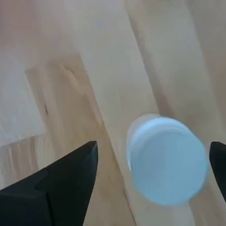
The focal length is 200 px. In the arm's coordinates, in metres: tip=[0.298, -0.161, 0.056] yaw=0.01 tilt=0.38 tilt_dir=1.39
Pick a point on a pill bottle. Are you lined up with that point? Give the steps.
Pill bottle: at (167, 159)
Spot straight below the gripper: (155, 150)
Error right in the image ≈ 0.005 m
Error up in the image ≈ -0.003 m
Image right, in the arm's axes = (cos(yaw), sin(yaw)) = (cos(0.01), sin(0.01)) = (1.000, 0.010)
Image up, in the arm's axes = (-sin(yaw), cos(yaw)) = (-0.010, 1.000)
Move = error right × image right + error up × image up = 0.005 × (1.000, 0.010) + (-0.003) × (-0.010, 1.000) = (0.005, -0.003) m
New position = tip + move = (0.298, -0.161) + (0.005, -0.003) = (0.303, -0.164) m
Distance to move = √(0.005² + (-0.003)²) = 0.006 m
Lined up (within 0.02 m)? 0.006 < 0.02, so yes
